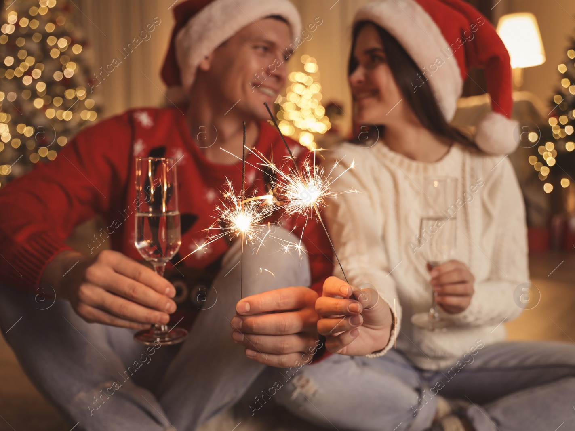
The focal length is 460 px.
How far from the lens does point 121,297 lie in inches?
25.6

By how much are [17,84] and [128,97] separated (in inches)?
55.2

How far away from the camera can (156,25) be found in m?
4.89

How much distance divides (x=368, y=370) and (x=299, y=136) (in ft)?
12.9

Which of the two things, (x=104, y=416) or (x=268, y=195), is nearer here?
(x=268, y=195)

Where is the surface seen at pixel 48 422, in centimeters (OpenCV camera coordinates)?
(-53, 46, 102)

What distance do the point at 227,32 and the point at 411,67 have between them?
0.43 m

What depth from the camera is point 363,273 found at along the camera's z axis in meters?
0.85

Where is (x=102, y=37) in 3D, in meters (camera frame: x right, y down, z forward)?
(-2.03, -1.95, 5.06)

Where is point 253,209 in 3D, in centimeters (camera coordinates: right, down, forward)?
(-4, -1, 62)

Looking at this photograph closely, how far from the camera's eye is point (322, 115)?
4670mm

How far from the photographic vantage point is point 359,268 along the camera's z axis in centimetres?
86

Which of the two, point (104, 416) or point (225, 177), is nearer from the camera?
point (104, 416)

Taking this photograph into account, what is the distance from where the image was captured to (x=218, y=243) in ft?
3.48

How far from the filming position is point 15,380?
49.6 inches

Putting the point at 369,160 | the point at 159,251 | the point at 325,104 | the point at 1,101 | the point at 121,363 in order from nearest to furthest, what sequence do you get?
the point at 159,251 < the point at 121,363 < the point at 369,160 < the point at 1,101 < the point at 325,104

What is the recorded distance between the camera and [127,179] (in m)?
1.10

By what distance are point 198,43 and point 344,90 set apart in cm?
404

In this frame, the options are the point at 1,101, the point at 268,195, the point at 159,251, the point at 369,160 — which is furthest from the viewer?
the point at 1,101

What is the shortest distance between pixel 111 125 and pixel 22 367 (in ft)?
1.87

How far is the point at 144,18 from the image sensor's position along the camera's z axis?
5.02 m

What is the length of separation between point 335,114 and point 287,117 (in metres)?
0.49

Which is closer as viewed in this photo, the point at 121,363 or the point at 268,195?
the point at 268,195
